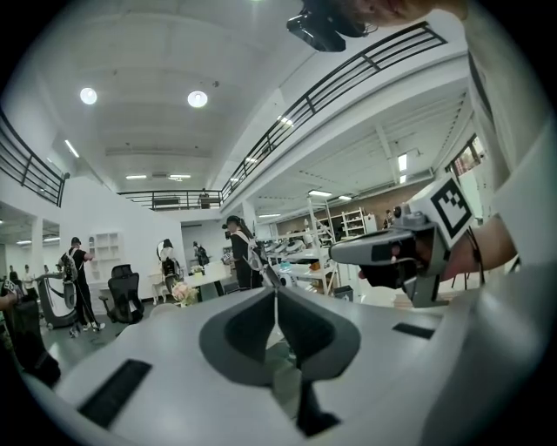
1. Not the pixel distance, the real one: how far is pixel (247, 208) from pixel (380, 246) (metres)?
About 3.70 m.
2. Check whether the distance from the camera to pixel (358, 153) exceeds 4.4 m.
no
3. Give the depth of pixel (315, 272) relative to the camera. Answer in metres.
Close to 2.40 m.
4. How far away does pixel (380, 246) sit from the point where this was shot (metres)?
Around 0.11 m.
5. Give the depth of pixel (199, 130) relative to the camera. Answer in metres.
Roughly 3.81 m from the viewpoint.
6. Based on this photo, what's the distance between pixel (192, 142) and pixel (199, 130) (metres)?
Somewhere around 0.72 m.
